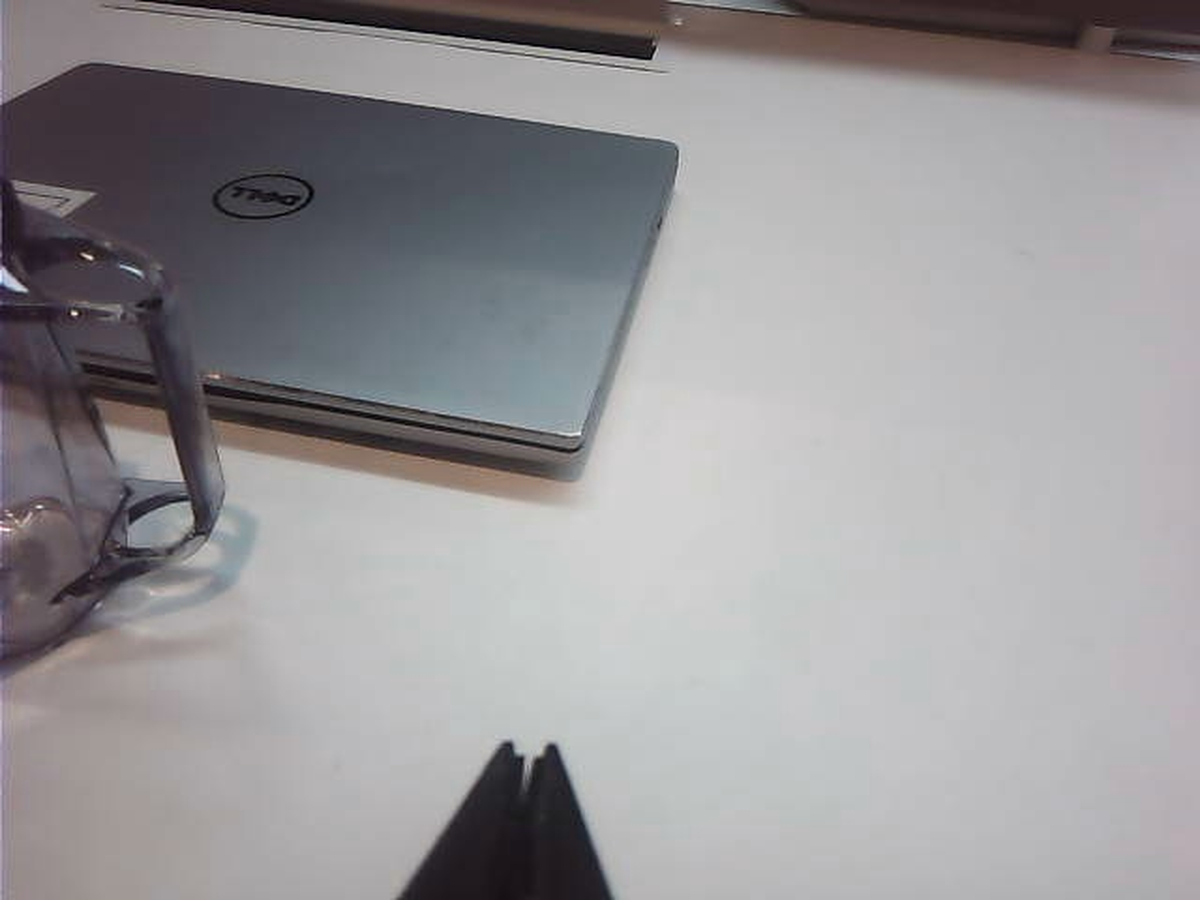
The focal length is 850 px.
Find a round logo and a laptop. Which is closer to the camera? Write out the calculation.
Round logo: pixel (255, 195), depth ~ 35.9 cm
Laptop: pixel (402, 272), depth ~ 32.3 cm
Depths: 32.3 < 35.9
Closer to the camera: laptop
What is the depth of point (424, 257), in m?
0.332
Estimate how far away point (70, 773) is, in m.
0.196
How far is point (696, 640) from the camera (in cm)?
23.3
